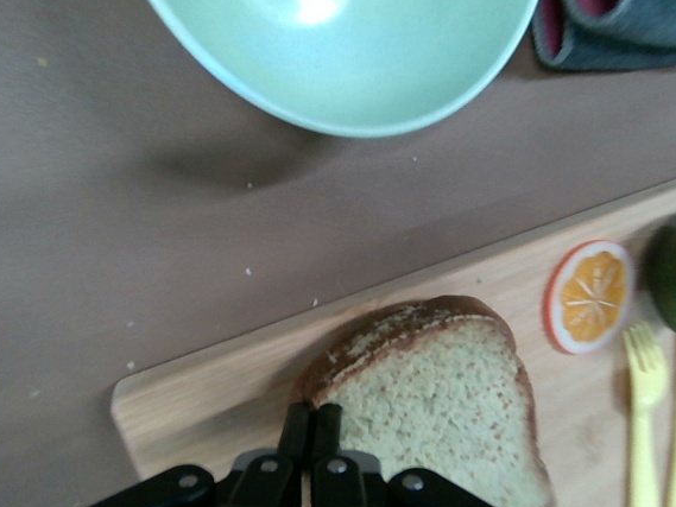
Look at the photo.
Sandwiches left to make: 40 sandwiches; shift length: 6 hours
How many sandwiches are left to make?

40 sandwiches

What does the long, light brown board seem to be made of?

Wood

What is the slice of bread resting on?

A wooden board

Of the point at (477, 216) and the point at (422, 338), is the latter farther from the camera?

no

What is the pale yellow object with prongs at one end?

A fork

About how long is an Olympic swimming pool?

50 metres

